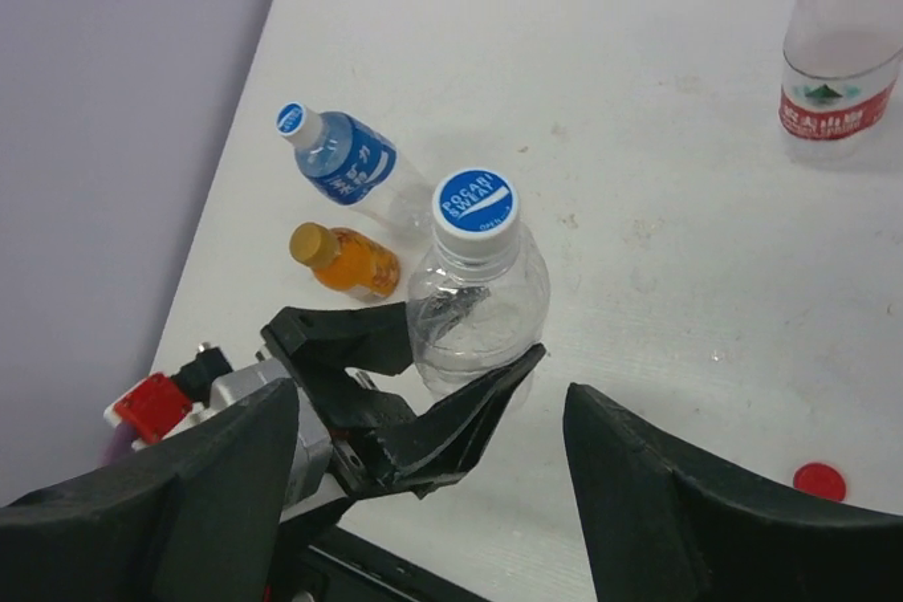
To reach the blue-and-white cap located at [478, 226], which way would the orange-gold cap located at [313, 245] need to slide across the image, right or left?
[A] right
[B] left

A

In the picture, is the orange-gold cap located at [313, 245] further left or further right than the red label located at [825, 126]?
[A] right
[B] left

B

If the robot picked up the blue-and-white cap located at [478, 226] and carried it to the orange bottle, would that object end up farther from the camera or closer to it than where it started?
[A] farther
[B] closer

A

